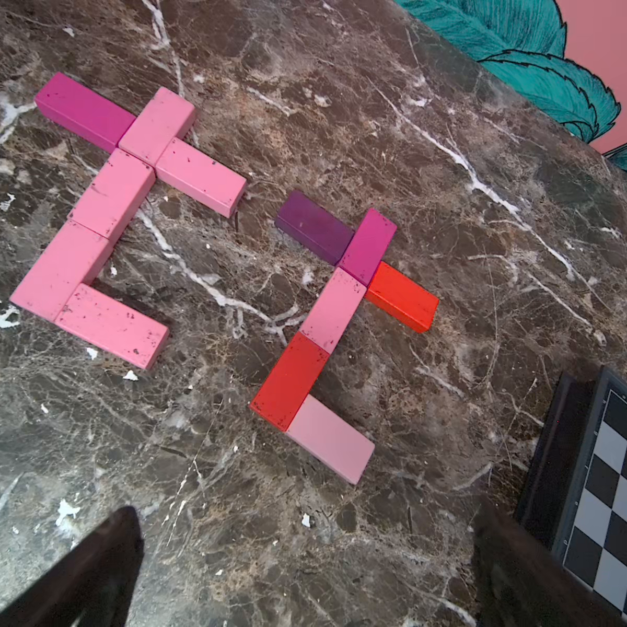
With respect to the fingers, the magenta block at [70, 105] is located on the left.
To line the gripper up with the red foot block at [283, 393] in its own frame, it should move 1.7 cm left and 6.3 cm down.
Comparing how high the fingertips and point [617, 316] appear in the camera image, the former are lower.
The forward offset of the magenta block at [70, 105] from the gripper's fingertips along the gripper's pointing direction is 22.4 cm.
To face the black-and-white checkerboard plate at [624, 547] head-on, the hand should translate 23.8 cm right and 17.0 cm down.
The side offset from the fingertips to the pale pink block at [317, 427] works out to 0.7 cm right.
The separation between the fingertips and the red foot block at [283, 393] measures 15.1 cm.
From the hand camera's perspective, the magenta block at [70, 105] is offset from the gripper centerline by 10.4 cm up.
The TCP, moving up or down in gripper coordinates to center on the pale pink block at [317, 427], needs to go 8.3 cm down.
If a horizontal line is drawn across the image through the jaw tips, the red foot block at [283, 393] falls above it.
